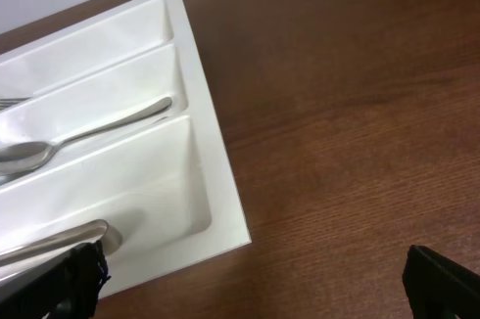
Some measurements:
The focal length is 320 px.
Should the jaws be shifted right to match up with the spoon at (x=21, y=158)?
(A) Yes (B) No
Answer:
B
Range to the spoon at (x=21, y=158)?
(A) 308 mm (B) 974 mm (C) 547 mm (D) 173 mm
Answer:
A
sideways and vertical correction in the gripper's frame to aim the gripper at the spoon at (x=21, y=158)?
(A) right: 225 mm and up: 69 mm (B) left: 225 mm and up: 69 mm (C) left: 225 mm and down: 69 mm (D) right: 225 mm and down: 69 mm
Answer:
C
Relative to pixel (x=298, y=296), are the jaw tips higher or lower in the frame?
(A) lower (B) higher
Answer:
B
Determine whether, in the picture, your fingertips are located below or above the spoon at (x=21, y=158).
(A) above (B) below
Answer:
B
